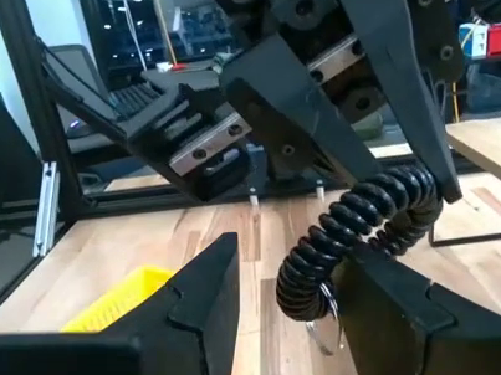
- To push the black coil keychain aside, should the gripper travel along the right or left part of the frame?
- Right
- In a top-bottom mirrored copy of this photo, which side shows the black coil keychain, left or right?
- Right
